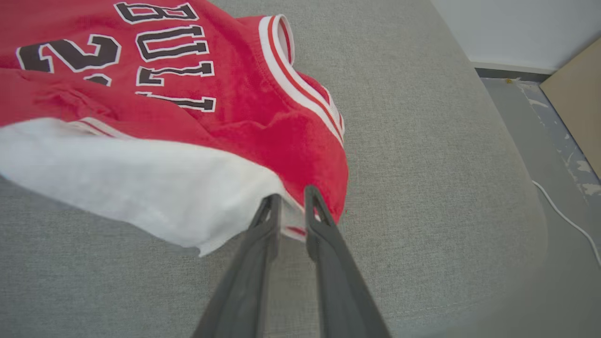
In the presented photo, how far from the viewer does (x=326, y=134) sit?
15.4cm

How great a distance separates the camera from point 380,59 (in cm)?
25.2

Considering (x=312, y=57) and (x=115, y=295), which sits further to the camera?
(x=312, y=57)

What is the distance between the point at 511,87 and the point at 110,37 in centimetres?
116.5

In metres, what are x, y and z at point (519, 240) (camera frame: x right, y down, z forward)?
(0.202, 0.049, 0.206)

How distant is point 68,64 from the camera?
6.83 inches

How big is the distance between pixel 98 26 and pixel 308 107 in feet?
0.655

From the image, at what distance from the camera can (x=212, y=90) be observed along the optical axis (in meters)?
0.190

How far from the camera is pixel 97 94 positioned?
0.157 metres

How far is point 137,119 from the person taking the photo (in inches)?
6.27

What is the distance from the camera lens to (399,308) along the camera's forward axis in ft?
0.572

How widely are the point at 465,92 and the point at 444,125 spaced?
70 millimetres

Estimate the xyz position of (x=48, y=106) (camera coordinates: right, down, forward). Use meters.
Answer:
(-0.174, -0.055, 0.148)

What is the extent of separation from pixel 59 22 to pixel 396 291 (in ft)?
1.191

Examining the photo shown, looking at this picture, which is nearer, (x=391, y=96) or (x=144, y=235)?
(x=144, y=235)

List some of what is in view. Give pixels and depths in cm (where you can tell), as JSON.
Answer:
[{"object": "floor", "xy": [554, 141], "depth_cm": 73.8}, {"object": "white cable", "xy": [564, 216]}]

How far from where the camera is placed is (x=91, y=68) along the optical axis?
17.6 cm

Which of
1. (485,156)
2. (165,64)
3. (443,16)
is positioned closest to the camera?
(165,64)
